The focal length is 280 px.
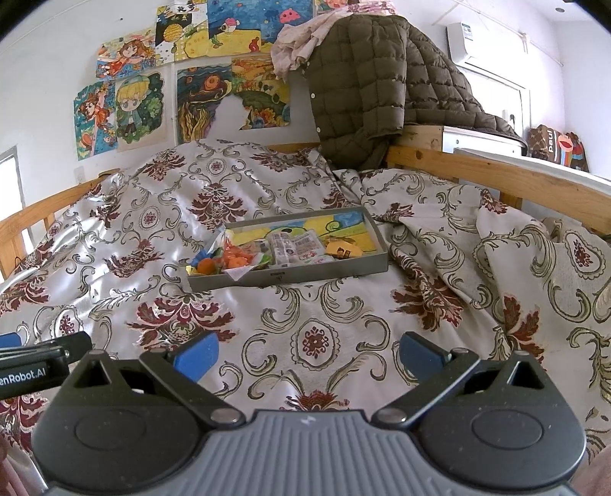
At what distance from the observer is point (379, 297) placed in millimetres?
394

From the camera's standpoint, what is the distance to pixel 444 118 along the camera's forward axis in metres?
0.724

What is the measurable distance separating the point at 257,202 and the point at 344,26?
0.718 meters

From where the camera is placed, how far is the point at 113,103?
3.002 ft

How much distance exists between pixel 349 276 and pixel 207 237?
1.240 feet

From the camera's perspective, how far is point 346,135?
2.971ft

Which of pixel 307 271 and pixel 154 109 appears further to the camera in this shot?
pixel 154 109

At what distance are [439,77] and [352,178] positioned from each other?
1.688 feet

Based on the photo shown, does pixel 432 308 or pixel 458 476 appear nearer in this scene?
pixel 458 476

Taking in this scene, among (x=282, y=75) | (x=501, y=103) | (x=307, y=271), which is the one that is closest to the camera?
(x=307, y=271)

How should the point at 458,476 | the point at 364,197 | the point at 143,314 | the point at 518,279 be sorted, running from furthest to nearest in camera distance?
the point at 364,197 > the point at 143,314 > the point at 518,279 > the point at 458,476

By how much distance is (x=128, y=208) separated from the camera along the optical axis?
684mm

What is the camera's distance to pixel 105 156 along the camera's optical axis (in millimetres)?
1006

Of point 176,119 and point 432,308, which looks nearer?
point 432,308

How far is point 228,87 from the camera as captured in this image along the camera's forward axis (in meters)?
1.050

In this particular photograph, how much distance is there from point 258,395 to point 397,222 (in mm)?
414

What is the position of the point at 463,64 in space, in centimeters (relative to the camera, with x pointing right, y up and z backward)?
(90.4, 117.8, -116.7)

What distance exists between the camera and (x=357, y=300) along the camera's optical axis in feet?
1.294

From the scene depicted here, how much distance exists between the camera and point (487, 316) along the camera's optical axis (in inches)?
11.29

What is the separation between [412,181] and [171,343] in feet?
1.981

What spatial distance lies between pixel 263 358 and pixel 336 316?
114mm

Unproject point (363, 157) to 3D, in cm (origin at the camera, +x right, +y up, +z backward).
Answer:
(17.8, 35.7, -88.0)

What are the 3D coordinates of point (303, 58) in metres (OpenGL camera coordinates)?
(-0.022, 0.768, -0.853)
